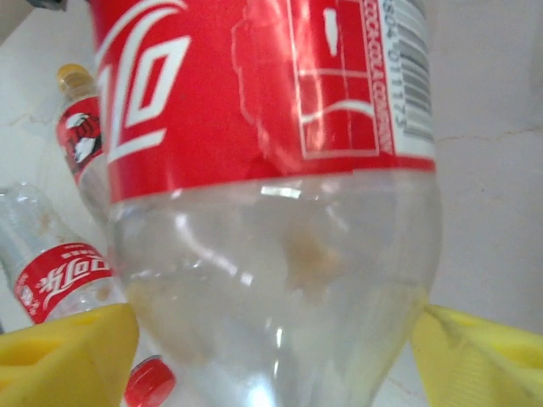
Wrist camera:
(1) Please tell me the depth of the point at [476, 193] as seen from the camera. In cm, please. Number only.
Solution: 21.3
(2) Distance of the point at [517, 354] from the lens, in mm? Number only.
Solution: 71
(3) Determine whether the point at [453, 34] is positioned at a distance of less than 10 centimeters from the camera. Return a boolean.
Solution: false
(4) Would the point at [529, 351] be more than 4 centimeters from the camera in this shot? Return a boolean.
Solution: true
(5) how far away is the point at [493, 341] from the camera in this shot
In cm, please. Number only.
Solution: 7.0
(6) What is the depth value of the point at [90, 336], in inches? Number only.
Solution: 2.9
